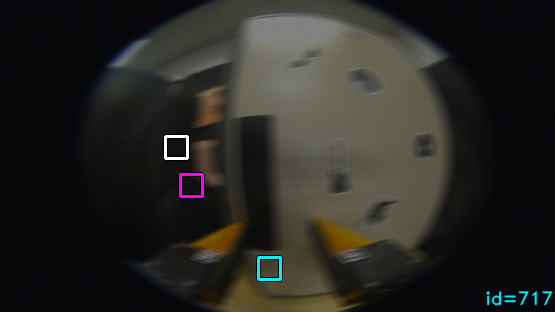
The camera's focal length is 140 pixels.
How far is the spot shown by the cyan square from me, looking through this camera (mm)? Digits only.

144

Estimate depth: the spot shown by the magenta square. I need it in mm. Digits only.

429

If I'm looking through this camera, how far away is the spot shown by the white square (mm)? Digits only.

431

